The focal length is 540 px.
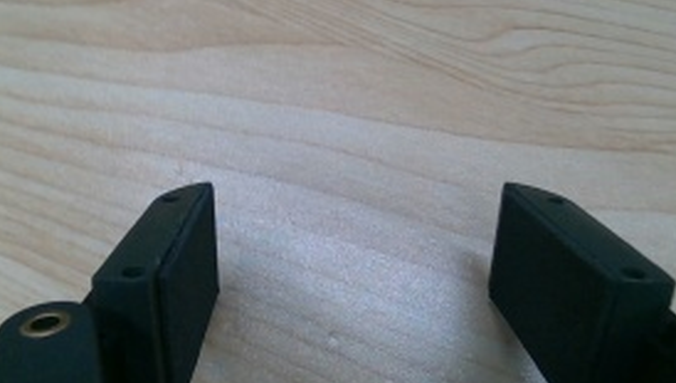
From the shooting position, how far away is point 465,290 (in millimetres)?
110

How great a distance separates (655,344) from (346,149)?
0.075 metres

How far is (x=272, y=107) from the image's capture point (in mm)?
132

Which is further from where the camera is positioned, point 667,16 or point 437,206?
point 667,16

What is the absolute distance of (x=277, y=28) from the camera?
14.6cm

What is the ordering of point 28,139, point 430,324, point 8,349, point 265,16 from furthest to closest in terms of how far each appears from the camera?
point 265,16
point 28,139
point 430,324
point 8,349

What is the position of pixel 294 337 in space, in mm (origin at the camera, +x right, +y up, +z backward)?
(-9, -28, -104)

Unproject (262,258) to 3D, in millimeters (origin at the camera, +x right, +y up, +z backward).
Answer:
(-16, -14, -112)

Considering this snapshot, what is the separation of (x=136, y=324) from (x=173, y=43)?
3.81 inches

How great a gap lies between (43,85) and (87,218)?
43mm

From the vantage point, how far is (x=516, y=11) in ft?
0.496

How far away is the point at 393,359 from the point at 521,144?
0.060 m

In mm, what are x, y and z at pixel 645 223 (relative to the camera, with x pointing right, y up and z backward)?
(66, -7, -118)

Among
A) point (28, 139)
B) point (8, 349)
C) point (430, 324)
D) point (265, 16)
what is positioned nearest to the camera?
point (8, 349)

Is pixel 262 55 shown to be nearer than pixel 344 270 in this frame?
No

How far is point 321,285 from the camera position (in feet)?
0.359

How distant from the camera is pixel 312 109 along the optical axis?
13.2 centimetres

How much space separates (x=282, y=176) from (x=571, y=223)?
63 millimetres

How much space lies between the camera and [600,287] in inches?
2.73

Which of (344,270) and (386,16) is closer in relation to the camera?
(344,270)

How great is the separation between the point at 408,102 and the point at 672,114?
0.210 feet

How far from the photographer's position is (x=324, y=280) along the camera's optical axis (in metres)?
0.110

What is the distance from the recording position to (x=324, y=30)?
0.146 metres
